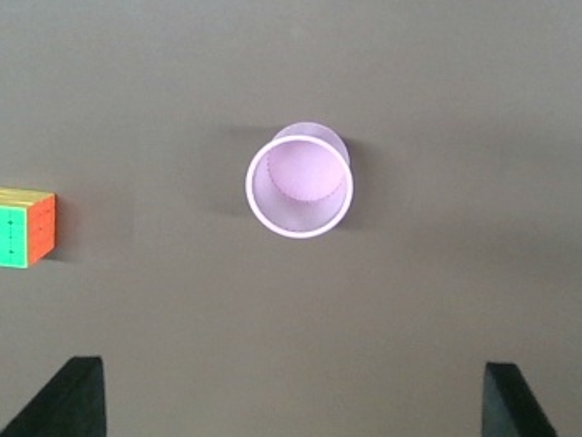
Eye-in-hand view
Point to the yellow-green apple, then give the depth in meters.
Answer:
not visible
Is the gap between the camera and the spot at (121, 341) smaller than 0.31 metres? Return a boolean.
Answer:
false
